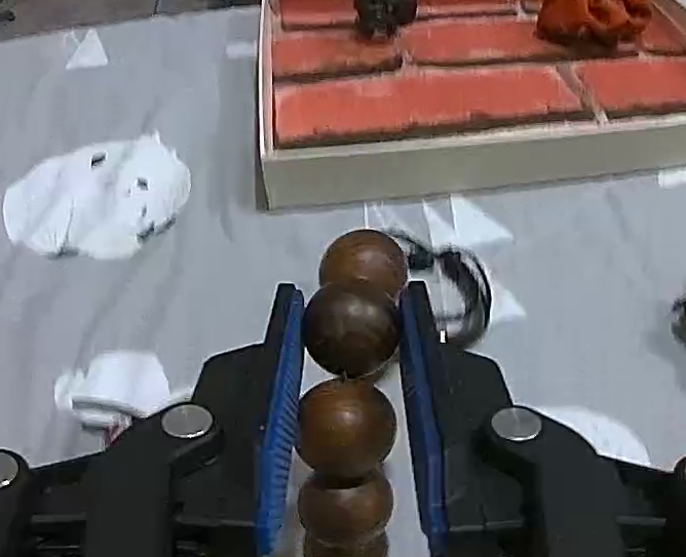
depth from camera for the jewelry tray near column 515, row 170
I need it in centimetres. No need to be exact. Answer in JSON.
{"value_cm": 32}
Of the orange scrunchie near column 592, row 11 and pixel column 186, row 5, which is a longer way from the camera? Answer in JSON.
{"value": "pixel column 186, row 5"}
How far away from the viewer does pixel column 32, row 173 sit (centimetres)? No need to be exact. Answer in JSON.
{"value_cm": 34}
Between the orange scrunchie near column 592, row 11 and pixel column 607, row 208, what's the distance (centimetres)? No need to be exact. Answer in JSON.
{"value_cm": 19}
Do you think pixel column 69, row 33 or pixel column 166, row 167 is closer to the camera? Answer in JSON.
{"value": "pixel column 166, row 167"}
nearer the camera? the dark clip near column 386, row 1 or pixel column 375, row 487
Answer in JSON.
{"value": "pixel column 375, row 487"}
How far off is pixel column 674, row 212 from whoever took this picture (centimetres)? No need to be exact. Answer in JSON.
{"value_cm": 31}
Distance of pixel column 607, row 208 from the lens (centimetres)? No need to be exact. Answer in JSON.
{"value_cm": 31}
